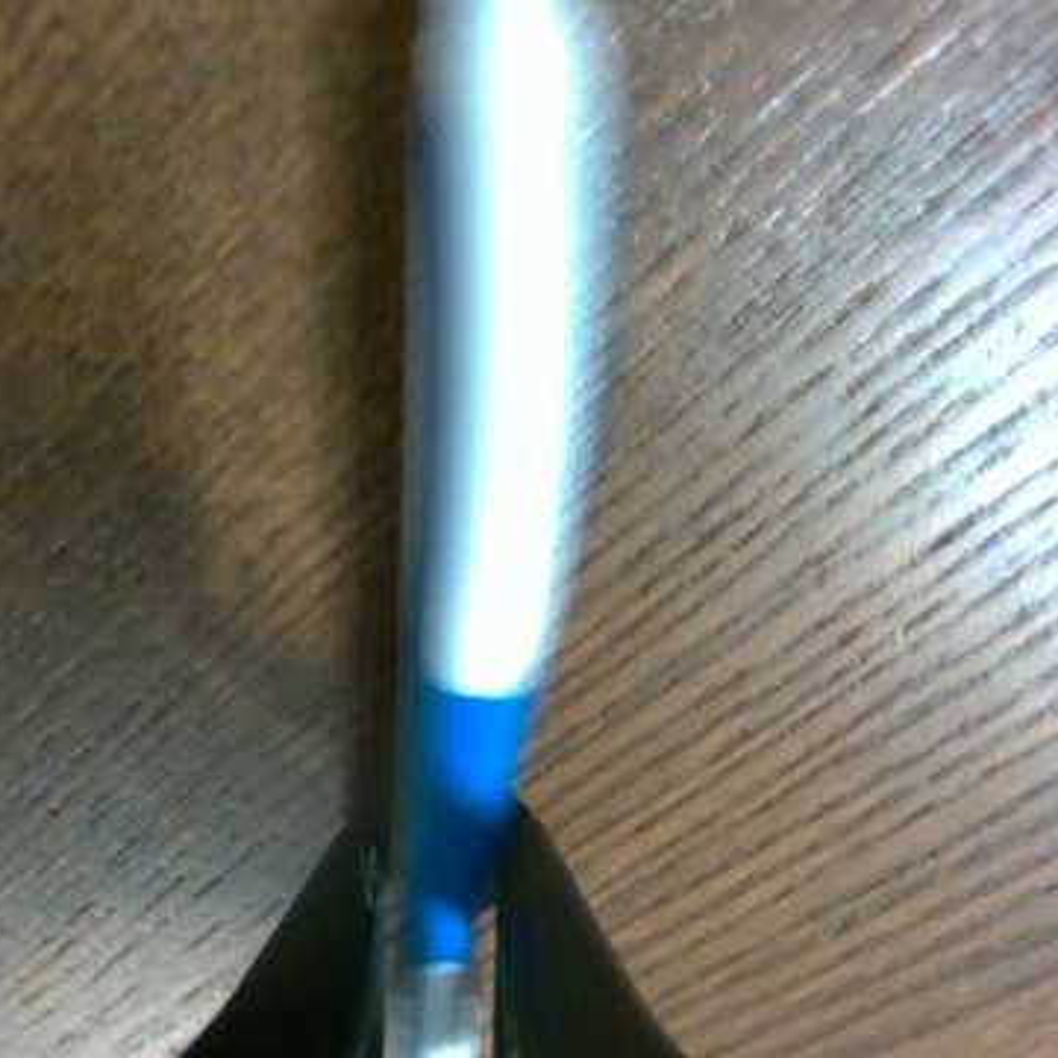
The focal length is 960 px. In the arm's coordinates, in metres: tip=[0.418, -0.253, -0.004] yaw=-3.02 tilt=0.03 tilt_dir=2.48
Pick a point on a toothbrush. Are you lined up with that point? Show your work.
Toothbrush: at (512, 151)
Where the gripper would land: (412, 875)
Error right in the image ≈ 0.005 m
Error up in the image ≈ 0.068 m
Image right, in the arm's axes = (cos(yaw), sin(yaw)) = (cos(-3.02), sin(-3.02)) = (-0.993, -0.121)
Image up, in the arm's axes = (-sin(yaw), cos(yaw)) = (0.121, -0.993)
Move = error right × image right + error up × image up = 0.005 × (-0.993, -0.121) + 0.068 × (0.121, -0.993) = (0.003, -0.068) m
Target = tip + move = (0.418, -0.253) + (0.003, -0.068) = (0.421, -0.321) m
Distance to move = √(0.003² + (-0.068)²) = 0.068 m
Lined up (within 0.02 m)? 0.068 ≥ 0.02, so no
